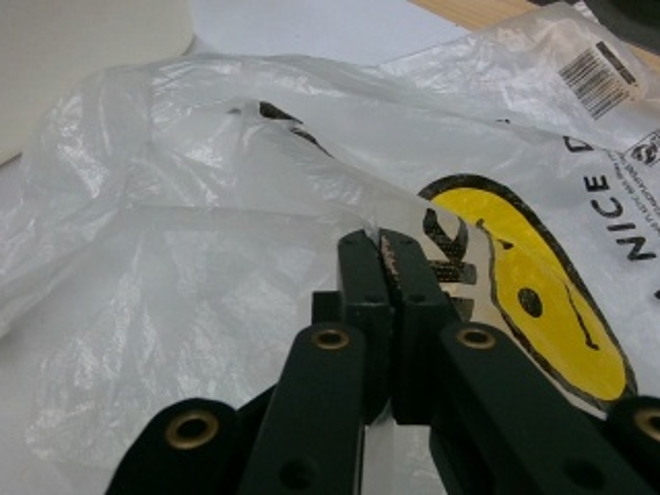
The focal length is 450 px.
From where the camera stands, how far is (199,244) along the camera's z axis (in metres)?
0.208

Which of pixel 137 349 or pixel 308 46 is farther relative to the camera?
pixel 308 46

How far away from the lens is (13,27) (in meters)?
0.206

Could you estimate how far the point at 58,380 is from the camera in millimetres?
189

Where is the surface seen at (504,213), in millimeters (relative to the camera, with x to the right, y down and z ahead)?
(85, -17, 218)

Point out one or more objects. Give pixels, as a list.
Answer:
- clear plastic bag (205,207)

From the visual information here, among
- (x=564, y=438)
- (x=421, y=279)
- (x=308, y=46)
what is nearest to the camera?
(x=564, y=438)

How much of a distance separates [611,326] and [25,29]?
0.300 m

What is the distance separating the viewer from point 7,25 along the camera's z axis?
20.3 centimetres

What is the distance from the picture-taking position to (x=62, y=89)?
24.4 cm

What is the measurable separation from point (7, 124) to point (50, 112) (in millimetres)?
21

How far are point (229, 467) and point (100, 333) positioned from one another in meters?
0.169

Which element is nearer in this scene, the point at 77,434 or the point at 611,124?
the point at 77,434

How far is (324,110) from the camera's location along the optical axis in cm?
23.0

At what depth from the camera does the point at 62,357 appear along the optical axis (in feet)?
0.638

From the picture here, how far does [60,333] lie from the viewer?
0.658 ft

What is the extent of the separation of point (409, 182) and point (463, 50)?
4.21 inches

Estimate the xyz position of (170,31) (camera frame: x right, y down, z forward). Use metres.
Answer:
(-0.099, -0.134, 0.276)
